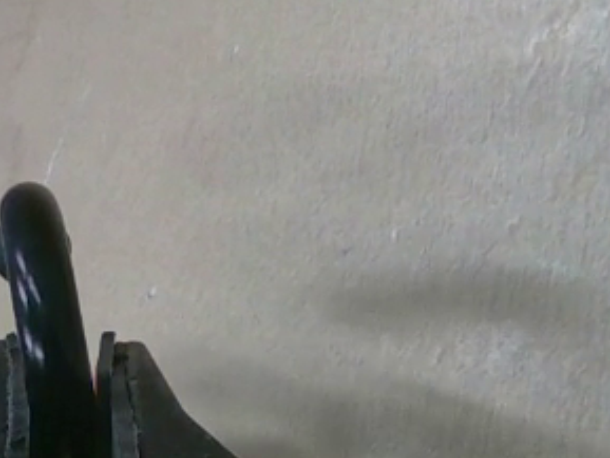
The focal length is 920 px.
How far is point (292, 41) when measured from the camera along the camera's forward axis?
0.19 metres

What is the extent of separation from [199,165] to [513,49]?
7.4 cm

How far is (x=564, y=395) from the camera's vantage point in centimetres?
14.9

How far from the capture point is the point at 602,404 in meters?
0.15

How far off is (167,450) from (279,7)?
4.99 inches

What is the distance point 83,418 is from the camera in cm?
10.4

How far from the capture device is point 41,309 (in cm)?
10.8

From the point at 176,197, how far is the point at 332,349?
5.6 cm

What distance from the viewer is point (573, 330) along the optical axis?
5.89 inches

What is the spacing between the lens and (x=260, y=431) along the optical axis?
185mm

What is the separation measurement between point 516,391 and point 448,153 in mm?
41

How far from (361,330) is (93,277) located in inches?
3.21

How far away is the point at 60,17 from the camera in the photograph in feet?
0.83

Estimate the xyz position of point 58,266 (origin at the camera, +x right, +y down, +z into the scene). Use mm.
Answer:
(-30, 5, 110)

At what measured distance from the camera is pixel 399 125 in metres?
0.17

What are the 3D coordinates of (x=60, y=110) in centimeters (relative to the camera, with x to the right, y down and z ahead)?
(-6.8, -3.3, 24.6)

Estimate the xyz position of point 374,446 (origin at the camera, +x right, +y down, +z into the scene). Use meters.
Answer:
(0.011, 0.038, 0.168)

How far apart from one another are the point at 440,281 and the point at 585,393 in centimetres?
2.9

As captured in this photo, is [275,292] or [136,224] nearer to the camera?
[275,292]
